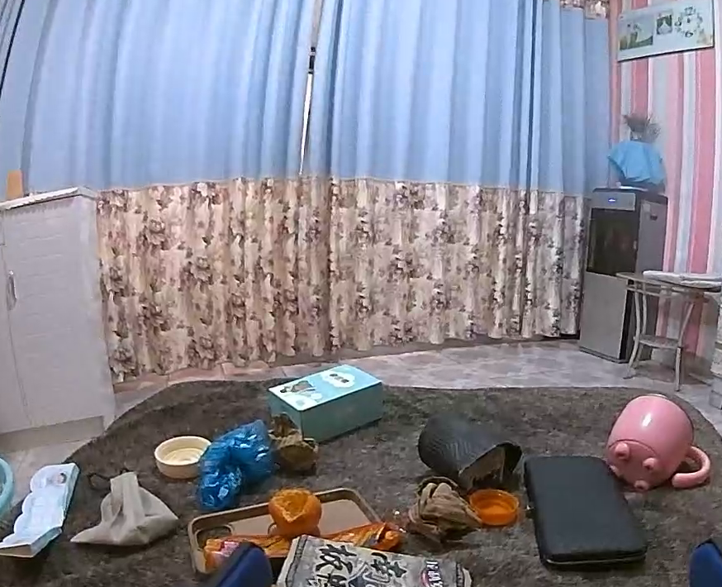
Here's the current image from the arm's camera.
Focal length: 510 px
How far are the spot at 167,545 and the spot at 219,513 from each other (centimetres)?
5 centimetres
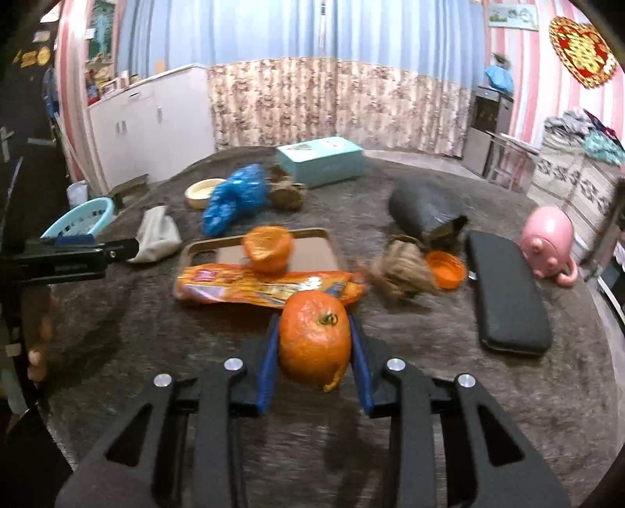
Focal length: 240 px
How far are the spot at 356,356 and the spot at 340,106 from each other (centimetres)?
241 centimetres
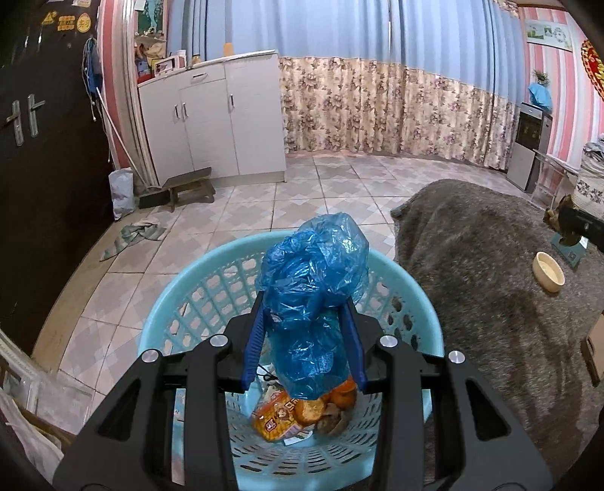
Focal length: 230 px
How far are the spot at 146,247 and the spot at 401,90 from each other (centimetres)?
235 centimetres
